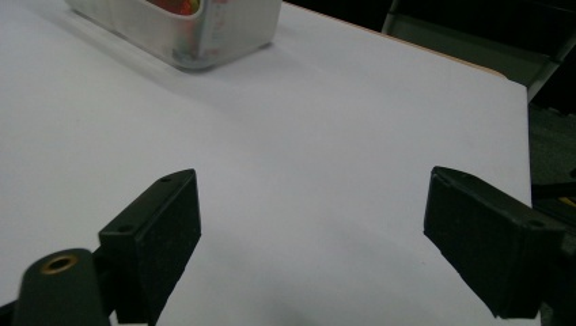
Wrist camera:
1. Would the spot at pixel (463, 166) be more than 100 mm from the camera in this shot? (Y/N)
Y
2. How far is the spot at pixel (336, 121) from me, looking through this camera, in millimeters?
The camera is 246 mm from the spot at pixel (336, 121).
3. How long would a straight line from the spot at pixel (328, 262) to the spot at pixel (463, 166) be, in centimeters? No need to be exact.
The distance is about 15 cm.
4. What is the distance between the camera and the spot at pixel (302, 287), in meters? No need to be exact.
0.14 m, roughly.
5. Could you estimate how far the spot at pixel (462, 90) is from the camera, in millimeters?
Roughly 325 mm from the viewpoint.
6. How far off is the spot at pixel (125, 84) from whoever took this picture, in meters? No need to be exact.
Close to 0.24 m.
